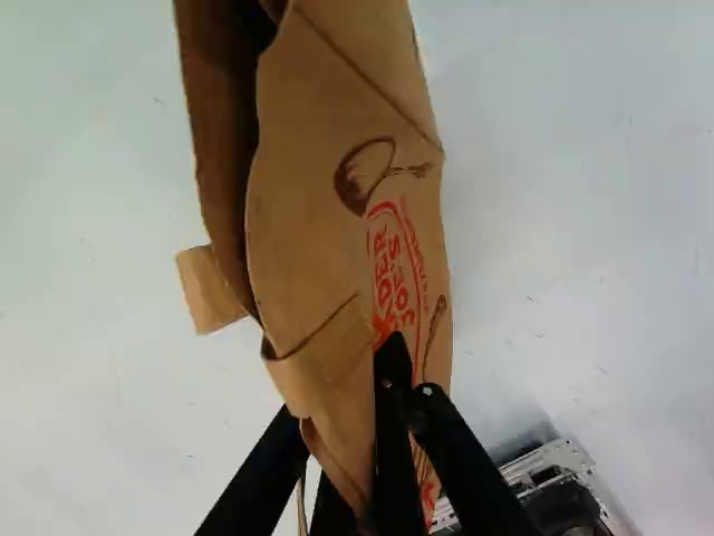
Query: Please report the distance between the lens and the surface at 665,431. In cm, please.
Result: Approx. 48.7 cm
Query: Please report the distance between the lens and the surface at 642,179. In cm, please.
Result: Approx. 35.2 cm
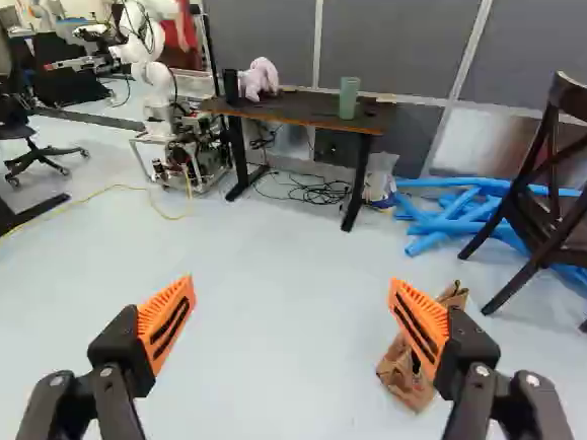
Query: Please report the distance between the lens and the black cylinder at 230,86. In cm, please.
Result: Approx. 137.3 cm
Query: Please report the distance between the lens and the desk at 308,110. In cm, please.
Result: Approx. 133.8 cm
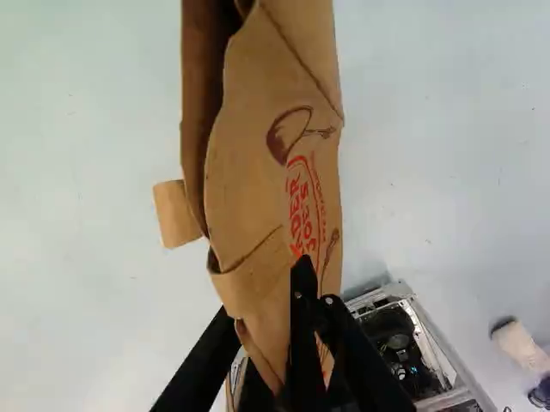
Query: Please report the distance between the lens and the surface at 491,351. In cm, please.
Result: Approx. 70.8 cm
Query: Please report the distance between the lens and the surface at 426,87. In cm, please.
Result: Approx. 39.9 cm
